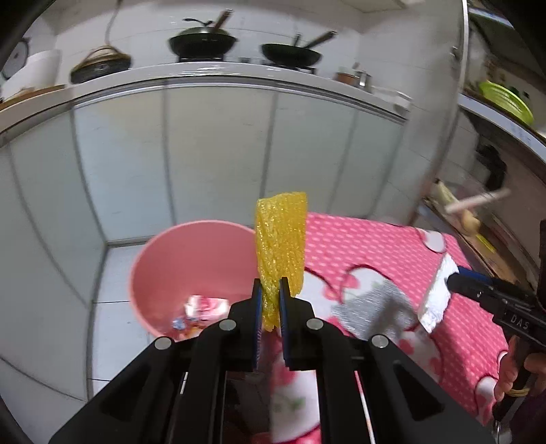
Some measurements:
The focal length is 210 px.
| viewer distance to the spot at <212, 333> | 0.070 metres. |
| Euclidean the silver sheet seen at <375, 309>–the pink bin seen at <184, 270> | 0.334 metres. |
| depth at the pink bin seen at <184, 270> | 0.370 metres. |
| the silver sheet seen at <375, 309> depth estimate | 0.261 metres. |
| closer one (the spot at <372, 254>, the spot at <215, 130>) | The spot at <372, 254>. |
